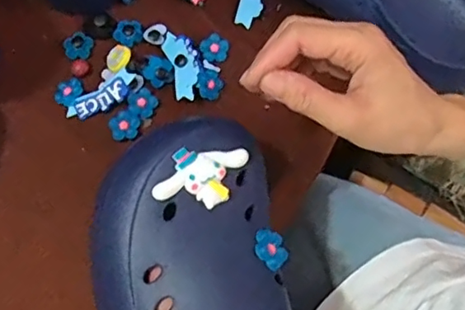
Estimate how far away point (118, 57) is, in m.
0.460
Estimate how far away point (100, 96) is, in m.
0.449
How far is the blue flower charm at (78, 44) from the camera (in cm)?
47.5
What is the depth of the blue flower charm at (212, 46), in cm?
46.8
